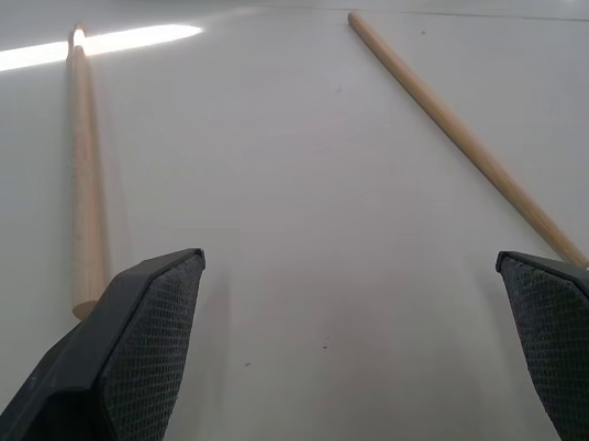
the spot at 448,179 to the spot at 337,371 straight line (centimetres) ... 9.3
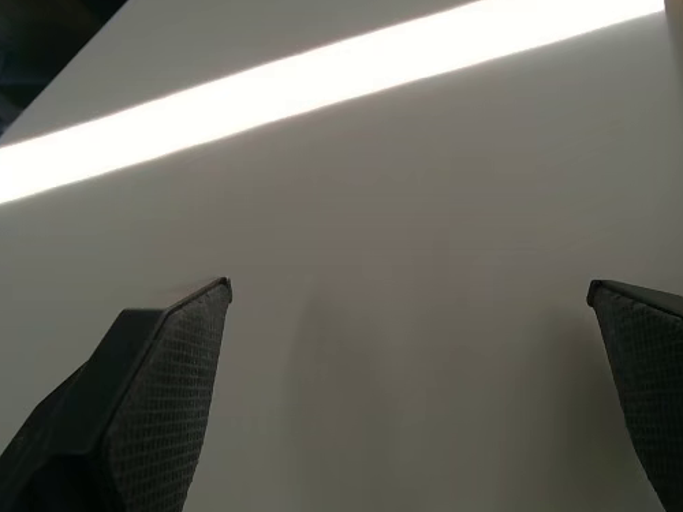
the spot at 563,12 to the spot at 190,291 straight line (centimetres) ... 15.0
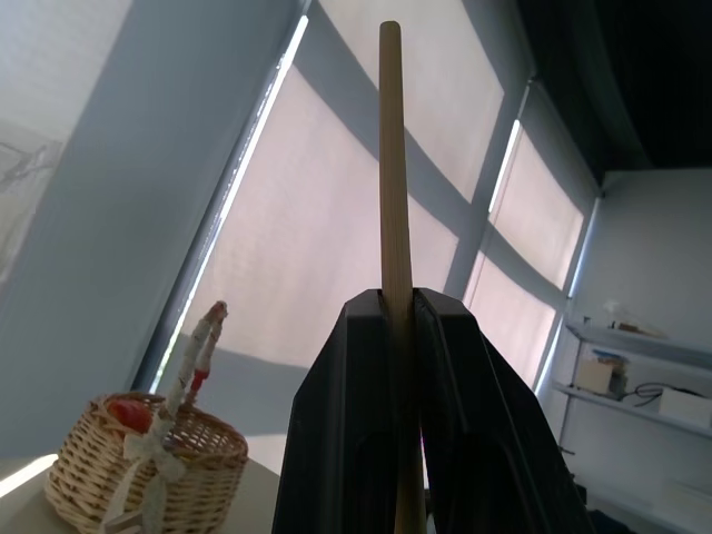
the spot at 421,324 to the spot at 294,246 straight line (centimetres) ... 108.9
